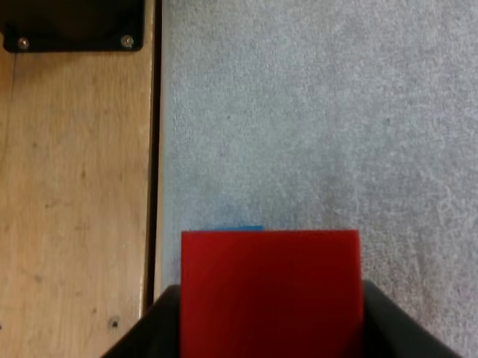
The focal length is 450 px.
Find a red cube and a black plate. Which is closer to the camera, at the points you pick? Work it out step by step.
Red cube: at (270, 287), depth ≈ 9.4 cm
Black plate: at (73, 26), depth ≈ 28.7 cm
Compare the depths: 9.4 < 28.7
Answer: red cube
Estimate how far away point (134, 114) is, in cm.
29.4
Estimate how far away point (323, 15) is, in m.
0.309
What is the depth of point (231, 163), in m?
0.288
